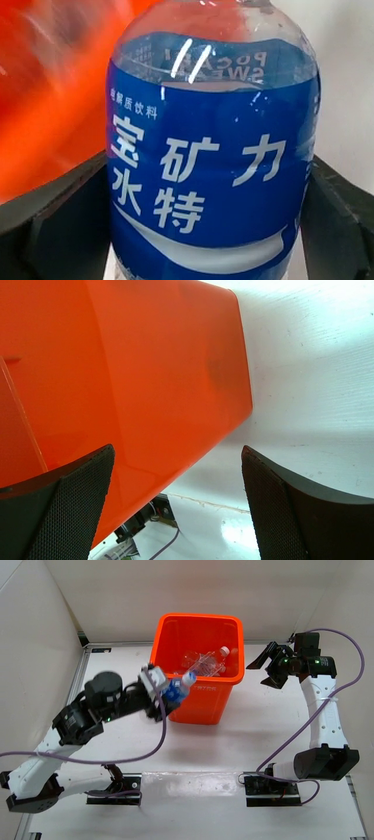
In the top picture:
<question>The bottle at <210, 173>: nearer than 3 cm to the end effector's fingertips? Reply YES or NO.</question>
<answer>NO</answer>
